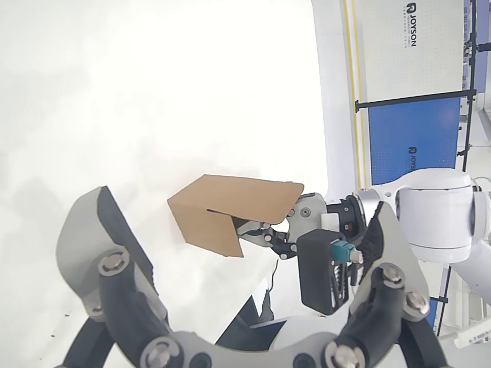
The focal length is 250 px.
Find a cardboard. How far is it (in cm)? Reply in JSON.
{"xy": [205, 211], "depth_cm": 30.4}
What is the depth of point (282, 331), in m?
0.638
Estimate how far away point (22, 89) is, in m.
0.204
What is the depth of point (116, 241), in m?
0.089
